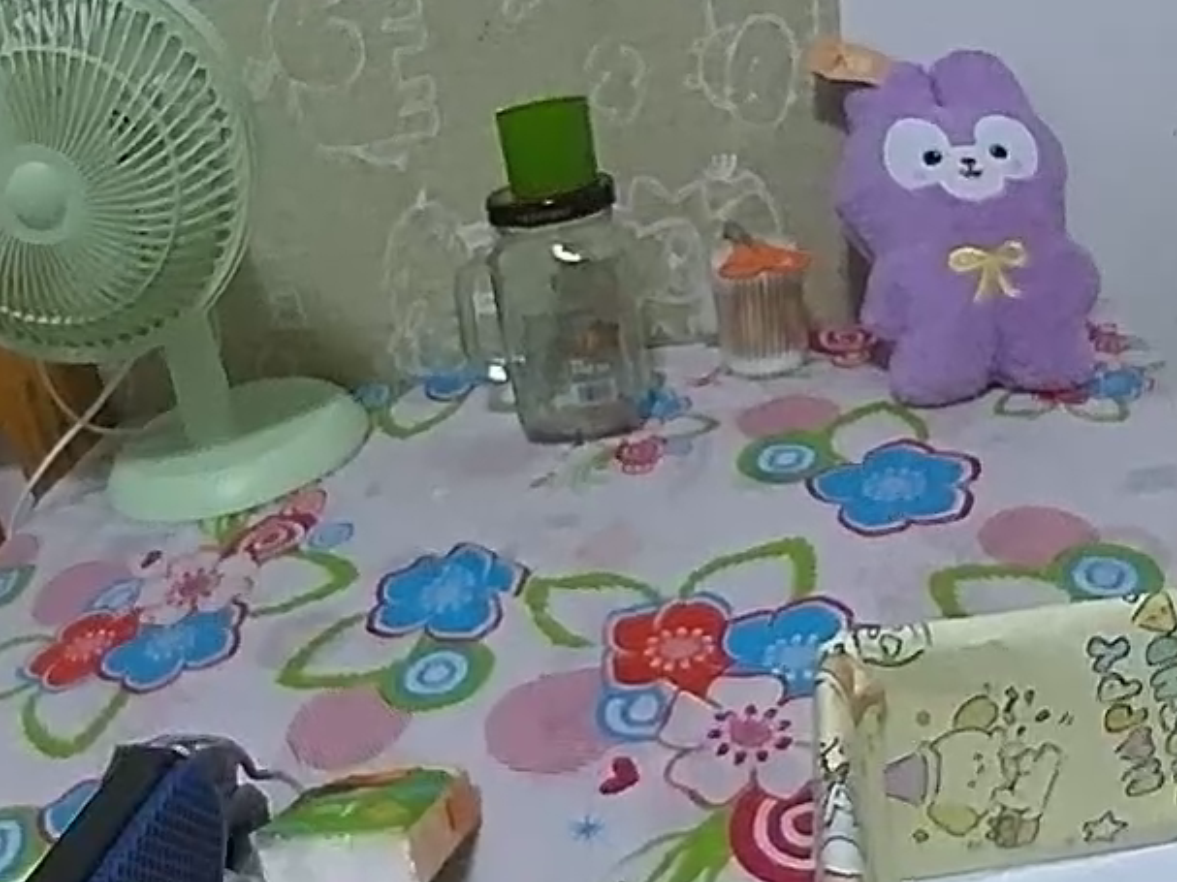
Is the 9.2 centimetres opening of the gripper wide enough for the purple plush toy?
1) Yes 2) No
2) No
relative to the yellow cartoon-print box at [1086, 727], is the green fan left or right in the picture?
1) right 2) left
2) left
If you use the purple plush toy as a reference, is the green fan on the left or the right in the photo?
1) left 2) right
1) left
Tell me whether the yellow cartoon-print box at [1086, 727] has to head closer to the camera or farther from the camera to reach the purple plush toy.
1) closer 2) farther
2) farther
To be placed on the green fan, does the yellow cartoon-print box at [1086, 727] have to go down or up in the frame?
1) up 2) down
1) up
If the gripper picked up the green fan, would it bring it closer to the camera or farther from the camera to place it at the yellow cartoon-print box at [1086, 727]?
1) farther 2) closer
2) closer
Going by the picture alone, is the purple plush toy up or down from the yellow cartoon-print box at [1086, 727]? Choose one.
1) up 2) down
1) up
